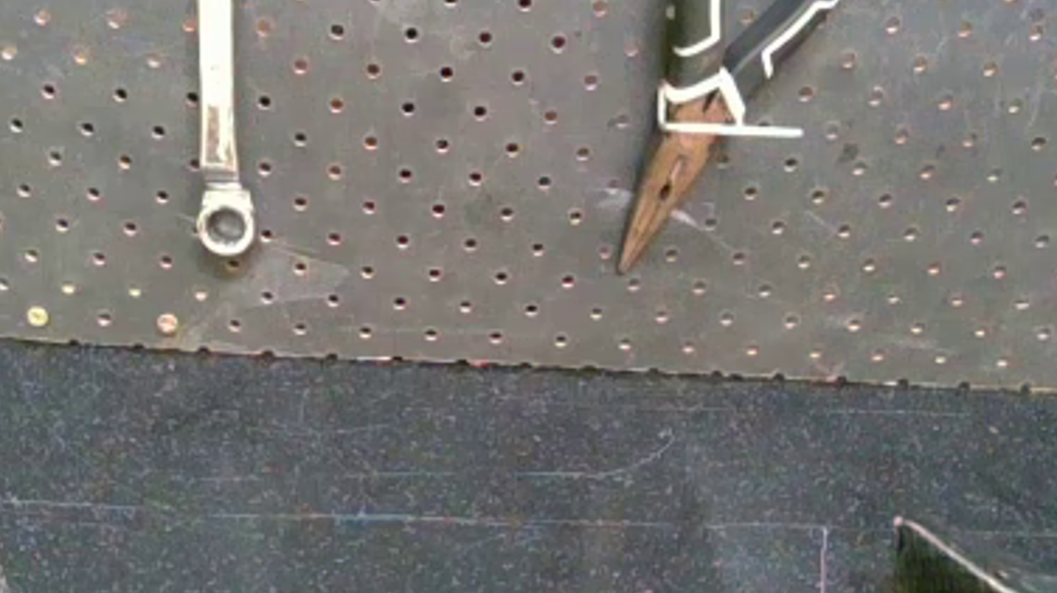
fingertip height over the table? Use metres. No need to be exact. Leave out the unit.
0.15
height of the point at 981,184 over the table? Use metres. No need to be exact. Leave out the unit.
0.09
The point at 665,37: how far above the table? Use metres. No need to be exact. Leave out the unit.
0.13
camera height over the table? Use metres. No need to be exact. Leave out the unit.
0.23
